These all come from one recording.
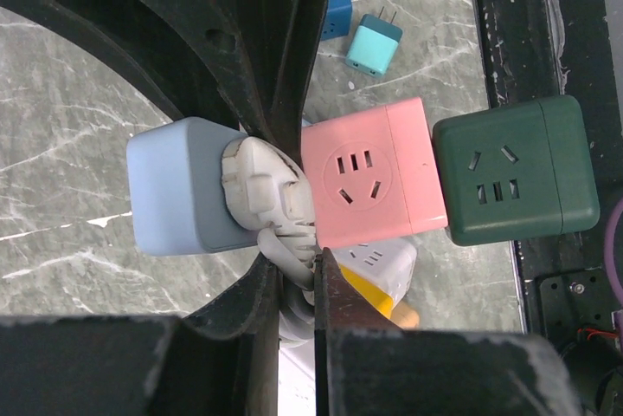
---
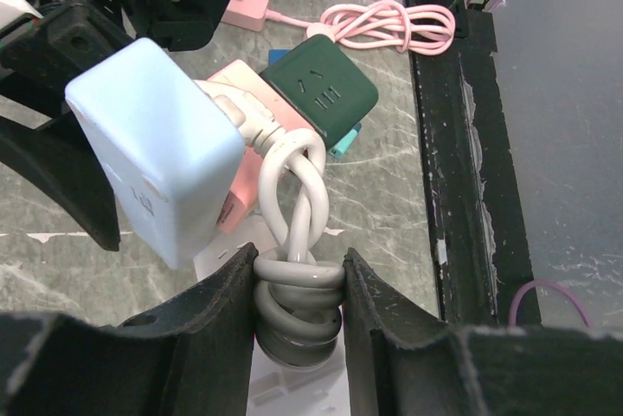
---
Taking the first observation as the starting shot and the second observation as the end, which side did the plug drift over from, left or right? right
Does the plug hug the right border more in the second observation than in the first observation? no
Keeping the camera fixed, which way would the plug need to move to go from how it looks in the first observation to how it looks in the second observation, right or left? left
